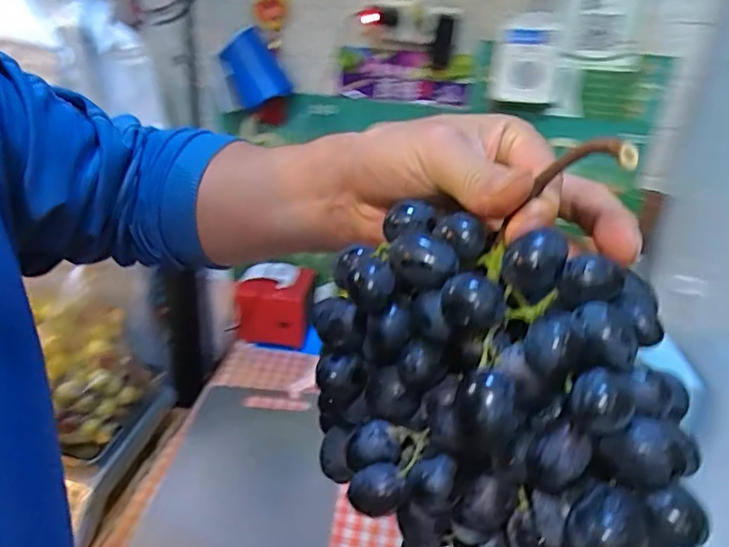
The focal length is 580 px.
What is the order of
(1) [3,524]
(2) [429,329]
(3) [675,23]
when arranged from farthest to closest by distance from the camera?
(3) [675,23], (1) [3,524], (2) [429,329]

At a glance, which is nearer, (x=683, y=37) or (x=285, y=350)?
(x=683, y=37)

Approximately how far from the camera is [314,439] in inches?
37.19

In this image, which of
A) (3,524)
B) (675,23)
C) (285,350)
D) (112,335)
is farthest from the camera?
(285,350)

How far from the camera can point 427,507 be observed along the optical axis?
0.215 meters

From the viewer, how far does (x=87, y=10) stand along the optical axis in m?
0.782

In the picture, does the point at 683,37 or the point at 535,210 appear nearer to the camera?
the point at 535,210

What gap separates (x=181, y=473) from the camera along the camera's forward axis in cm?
92.5

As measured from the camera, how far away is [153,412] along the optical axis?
1028 millimetres

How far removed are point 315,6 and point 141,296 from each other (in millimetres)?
594

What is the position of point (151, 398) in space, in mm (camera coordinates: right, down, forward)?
(-376, 220, 1018)

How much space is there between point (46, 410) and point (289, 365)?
712 mm

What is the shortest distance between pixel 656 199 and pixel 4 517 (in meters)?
0.939

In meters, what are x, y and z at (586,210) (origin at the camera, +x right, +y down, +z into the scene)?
(0.099, -0.028, 0.258)

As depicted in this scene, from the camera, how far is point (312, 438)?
0.946 metres

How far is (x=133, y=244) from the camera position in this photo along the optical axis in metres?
0.421

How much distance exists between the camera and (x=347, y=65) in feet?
3.042

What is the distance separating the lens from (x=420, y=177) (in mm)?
264

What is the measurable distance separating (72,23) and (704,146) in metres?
0.919

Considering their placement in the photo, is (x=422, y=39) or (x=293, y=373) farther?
(x=293, y=373)

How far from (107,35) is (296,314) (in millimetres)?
520

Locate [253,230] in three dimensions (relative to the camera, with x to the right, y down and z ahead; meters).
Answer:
(-0.070, -0.027, 0.364)

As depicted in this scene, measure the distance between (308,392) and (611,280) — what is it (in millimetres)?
783
